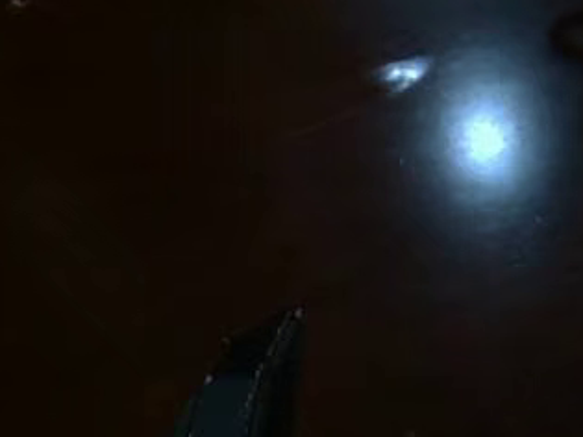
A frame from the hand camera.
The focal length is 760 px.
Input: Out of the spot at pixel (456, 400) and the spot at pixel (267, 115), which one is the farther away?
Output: the spot at pixel (267, 115)
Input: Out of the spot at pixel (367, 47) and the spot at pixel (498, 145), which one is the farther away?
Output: the spot at pixel (367, 47)
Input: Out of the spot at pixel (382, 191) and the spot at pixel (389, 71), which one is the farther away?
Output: the spot at pixel (389, 71)
